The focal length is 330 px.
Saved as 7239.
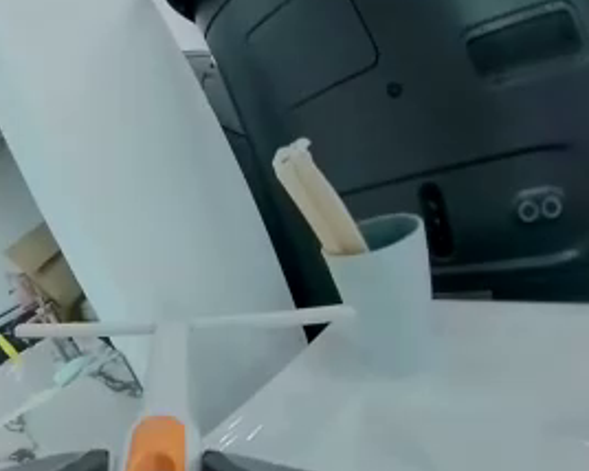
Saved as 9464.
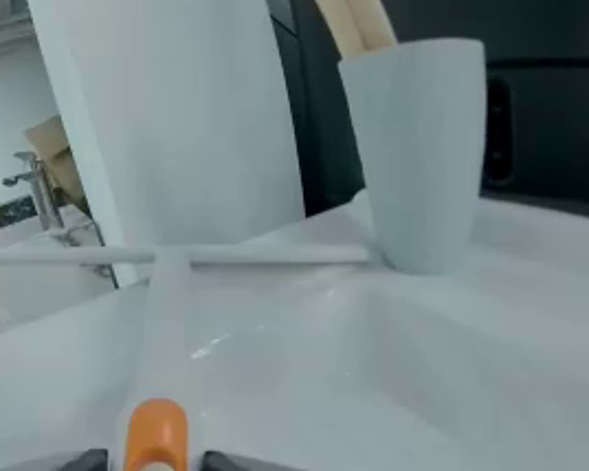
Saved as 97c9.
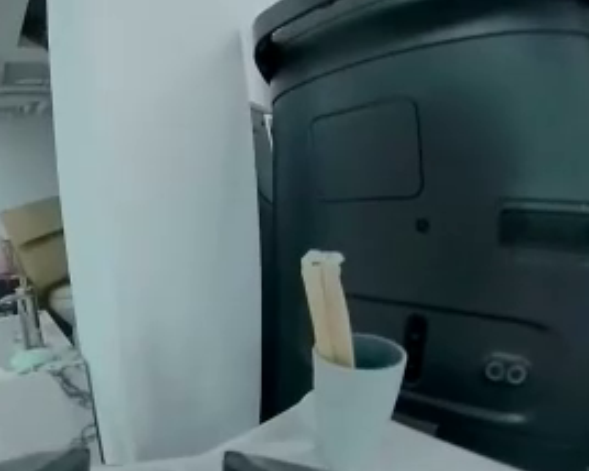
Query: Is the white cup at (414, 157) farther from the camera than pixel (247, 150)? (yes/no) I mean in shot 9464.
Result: no
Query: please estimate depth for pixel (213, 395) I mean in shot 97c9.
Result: Pixel (213, 395) sits about 44.6 centimetres away.
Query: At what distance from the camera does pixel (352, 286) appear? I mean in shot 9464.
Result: Roughly 19.9 centimetres.
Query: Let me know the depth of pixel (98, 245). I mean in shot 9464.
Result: I'd say 41.9 centimetres.
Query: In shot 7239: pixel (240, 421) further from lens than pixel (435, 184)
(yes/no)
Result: no
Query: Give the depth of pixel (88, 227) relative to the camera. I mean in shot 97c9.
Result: 35.2 centimetres, roughly.
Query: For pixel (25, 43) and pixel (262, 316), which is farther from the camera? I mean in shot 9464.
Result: Pixel (25, 43), by depth.
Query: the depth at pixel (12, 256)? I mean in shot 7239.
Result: Close to 123.3 centimetres.
